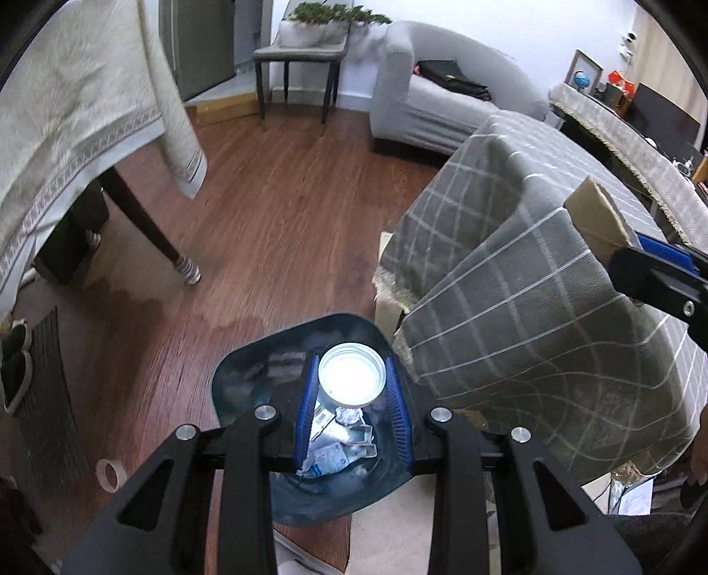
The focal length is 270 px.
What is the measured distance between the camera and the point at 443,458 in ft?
0.202

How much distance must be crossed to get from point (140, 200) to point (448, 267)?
1139mm

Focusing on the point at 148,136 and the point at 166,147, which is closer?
the point at 148,136

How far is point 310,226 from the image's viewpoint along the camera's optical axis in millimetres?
807

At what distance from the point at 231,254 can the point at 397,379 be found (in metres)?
0.726

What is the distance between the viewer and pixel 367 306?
0.686 meters

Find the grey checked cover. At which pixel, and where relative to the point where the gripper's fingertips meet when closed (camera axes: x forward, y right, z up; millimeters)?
[531, 310], offset (21, 120, 23)

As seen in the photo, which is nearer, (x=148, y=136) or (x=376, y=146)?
(x=148, y=136)

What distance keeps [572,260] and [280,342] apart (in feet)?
1.033

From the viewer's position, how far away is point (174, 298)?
2.023 ft

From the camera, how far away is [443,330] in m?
0.232

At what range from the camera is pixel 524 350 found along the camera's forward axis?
0.162 m

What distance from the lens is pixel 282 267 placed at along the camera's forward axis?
715 millimetres

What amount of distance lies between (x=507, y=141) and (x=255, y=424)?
0.254 m

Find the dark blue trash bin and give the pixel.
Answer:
(248,389)

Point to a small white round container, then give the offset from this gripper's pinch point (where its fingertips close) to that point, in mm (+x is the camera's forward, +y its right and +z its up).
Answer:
(352,378), offset (-13, 1, -4)

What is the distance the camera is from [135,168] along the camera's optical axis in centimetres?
92.2

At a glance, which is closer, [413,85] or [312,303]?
[312,303]

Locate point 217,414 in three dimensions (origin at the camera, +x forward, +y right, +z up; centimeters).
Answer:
(25.3, -14.9, -13.5)

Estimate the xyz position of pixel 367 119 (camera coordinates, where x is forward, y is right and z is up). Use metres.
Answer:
(1.337, 0.094, 1.002)
